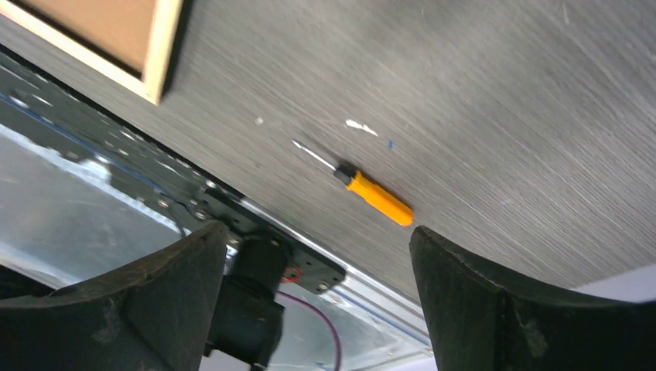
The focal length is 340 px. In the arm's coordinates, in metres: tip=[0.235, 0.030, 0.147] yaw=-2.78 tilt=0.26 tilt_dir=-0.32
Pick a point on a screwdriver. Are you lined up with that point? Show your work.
Screwdriver: pixel (347, 173)
Spot straight below the gripper: (357, 94)
Error right in the picture ≈ -0.003 m
Error up in the picture ≈ -0.070 m
Picture right, in the arm's axes = (cos(yaw), sin(yaw)) = (cos(-2.78), sin(-2.78)) = (-0.935, -0.354)
Picture up, in the arm's axes = (-sin(yaw), cos(yaw)) = (0.354, -0.935)
Move = error right * picture right + error up * picture up = -0.003 * (-0.935, -0.354) + (-0.070) * (0.354, -0.935) = (-0.022, 0.067) m
Target = tip + move = (0.235, 0.030) + (-0.022, 0.067) = (0.213, 0.097) m
Length of the move = sqrt((-0.022)^2 + 0.067^2) = 0.071 m
Lined up (within 0.02 m)? 0.071 >= 0.02, so no
